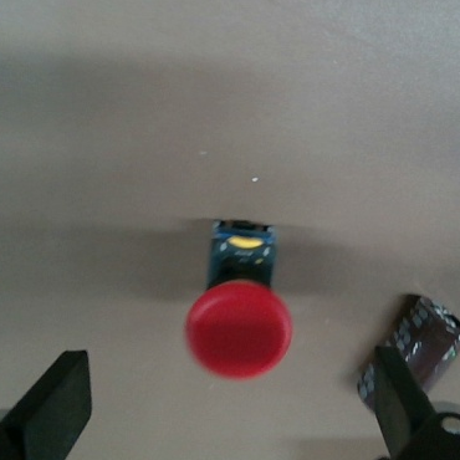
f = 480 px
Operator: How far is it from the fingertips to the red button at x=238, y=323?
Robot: 12 millimetres.
